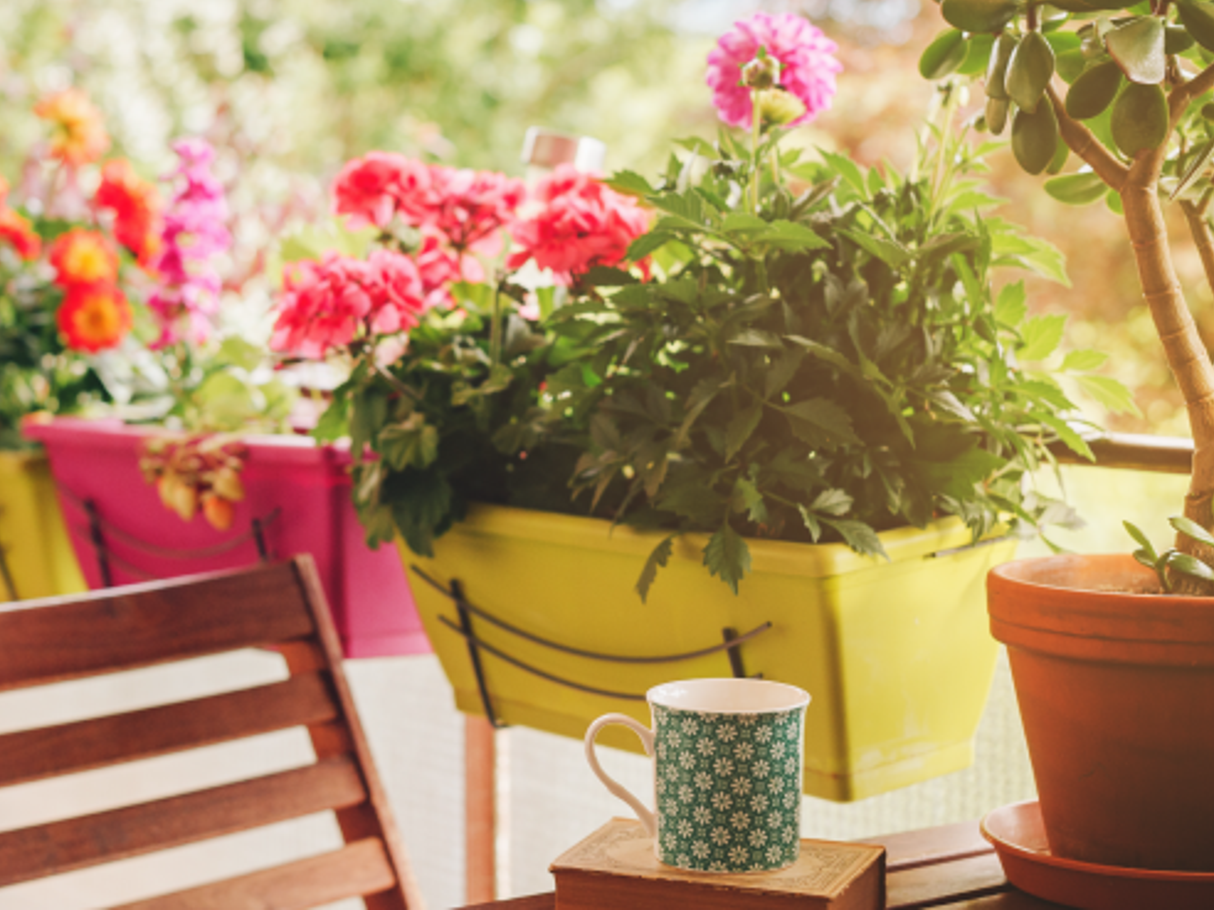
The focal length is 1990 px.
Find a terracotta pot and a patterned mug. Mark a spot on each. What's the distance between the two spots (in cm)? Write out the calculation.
Terracotta pot: pixel (1170, 709), depth ≈ 108.5 cm
Patterned mug: pixel (719, 773), depth ≈ 106.5 cm
Offset in the image plane ≈ 25.0 cm
Depth offset = 108.5 − 106.5 = 2.0 cm
Straight-line distance = √(offset in the image plane² + depth offset²) = √(25.0² + 2.0²) = 25.1 cm
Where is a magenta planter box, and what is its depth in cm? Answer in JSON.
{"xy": [198, 546], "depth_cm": 177.0}
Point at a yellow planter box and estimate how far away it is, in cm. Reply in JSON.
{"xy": [783, 625], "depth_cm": 125.8}
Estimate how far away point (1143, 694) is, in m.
1.089
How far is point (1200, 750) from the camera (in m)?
1.085
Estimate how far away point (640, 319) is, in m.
1.303
